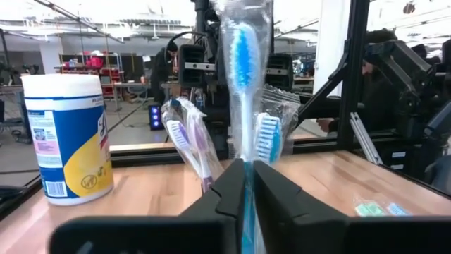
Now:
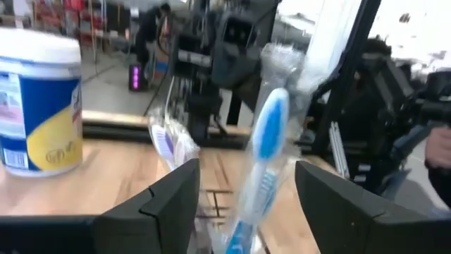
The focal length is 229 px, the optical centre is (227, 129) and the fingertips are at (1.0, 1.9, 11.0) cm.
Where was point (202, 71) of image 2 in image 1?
[210, 81]
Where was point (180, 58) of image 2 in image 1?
[188, 68]
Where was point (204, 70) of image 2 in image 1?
[211, 78]
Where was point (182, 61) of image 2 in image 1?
[188, 68]
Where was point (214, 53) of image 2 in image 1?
[218, 61]
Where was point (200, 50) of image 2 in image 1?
[205, 61]
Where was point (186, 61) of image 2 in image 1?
[192, 68]
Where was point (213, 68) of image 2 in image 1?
[218, 72]
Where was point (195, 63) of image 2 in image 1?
[201, 69]
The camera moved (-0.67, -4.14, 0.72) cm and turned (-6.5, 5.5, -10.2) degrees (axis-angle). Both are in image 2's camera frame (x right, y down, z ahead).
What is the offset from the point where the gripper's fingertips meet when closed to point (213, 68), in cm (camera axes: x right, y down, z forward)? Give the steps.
In image 1: (218, 72)
Lens distortion: small
With the camera's turn undone = (218, 72) rotated by (6.5, -5.5, 10.2) degrees = (208, 40)
Parallax in y = 40 − 68 = -28 px
Pixels from centre = 40 − 129 = -89 px
Depth = (focal length × move down − pixels from centre × move ahead) / parallax = (229 × (-4.14) − (-89) × 0.72) / (-28) = (-948.06 − (-64.08)) / (-28) = -883.98 / (-28) = 31.6 cm
Right of the camera = (x − centre x) × depth / focal length = (213 − 227) × 31.6 / 229 = -1.9 cm
Down from the camera = (y − centre y) × depth / focal length = (68 − 129) × 31.6 / 229 = -8.4 cm
From the fingertips = (right, down, depth) − fingertips = (-1.9, -8.4, 31.6) − (1.0, 1.9, 11.0) = (-2.9, -10.3, 20.6) cm
Between the fingers? no
